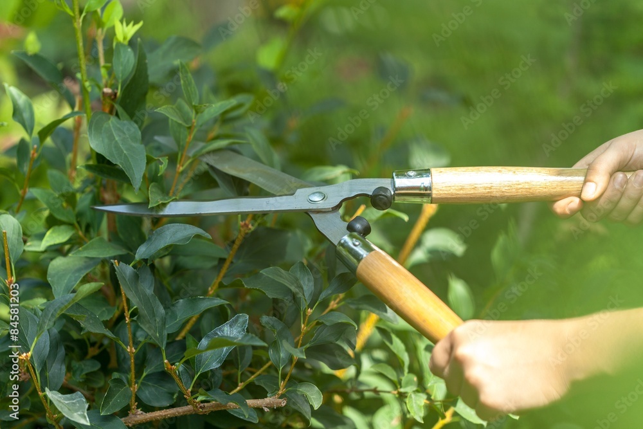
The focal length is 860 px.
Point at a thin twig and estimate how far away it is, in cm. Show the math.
Location: (130, 354)
Edges: (117, 261), (134, 413)
Size in pixels = √((134 - 117)² + (413 - 261)²) = 153 px
Physical size ≈ 11.4 cm
Depth = focal length · physical size / size in pixels = 860 · 11.4 / 153 = 64.1 cm
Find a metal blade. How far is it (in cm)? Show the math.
Location: (262, 204)
Edges: (94, 207), (390, 189)
Size in pixels = √((390 - 94)² + (207 - 189)²) = 297 px
Physical size ≈ 24.8 cm
Depth = focal length · physical size / size in pixels = 860 · 24.8 / 297 = 71.8 cm
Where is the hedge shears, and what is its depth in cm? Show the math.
Location: (380, 197)
Edges: (98, 208), (577, 193)
Size in pixels = √((577 - 98)² + (208 - 193)²) = 479 px
Physical size ≈ 39.8 cm
Depth = focal length · physical size / size in pixels = 860 · 39.8 / 479 = 71.5 cm
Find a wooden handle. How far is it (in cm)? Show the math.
Location: (504, 184)
Edges: (433, 186), (631, 172)
Size in pixels = √((631 - 433)² + (186 - 172)²) = 198 px
Physical size ≈ 16.6 cm
Depth = focal length · physical size / size in pixels = 860 · 16.6 / 198 = 72.1 cm
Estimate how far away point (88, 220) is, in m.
0.759
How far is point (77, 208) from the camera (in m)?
0.763
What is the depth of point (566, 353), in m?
0.606
